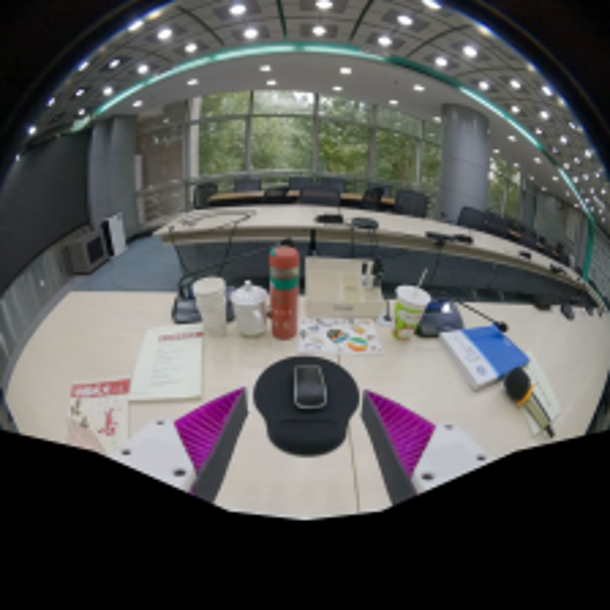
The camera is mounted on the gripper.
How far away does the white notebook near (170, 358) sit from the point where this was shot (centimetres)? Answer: 49.2
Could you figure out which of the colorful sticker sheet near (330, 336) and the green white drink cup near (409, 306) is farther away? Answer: colorful sticker sheet
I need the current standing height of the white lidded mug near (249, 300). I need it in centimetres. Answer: 12.6
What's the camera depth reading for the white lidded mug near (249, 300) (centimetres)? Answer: 53.5
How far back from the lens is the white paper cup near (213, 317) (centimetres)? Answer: 55.0
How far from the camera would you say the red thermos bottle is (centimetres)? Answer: 49.5
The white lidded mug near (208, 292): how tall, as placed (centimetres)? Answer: 14.3
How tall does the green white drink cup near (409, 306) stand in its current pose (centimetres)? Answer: 13.6
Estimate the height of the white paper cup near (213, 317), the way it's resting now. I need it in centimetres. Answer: 9.1
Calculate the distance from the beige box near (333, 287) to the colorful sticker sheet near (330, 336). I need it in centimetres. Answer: 16.2
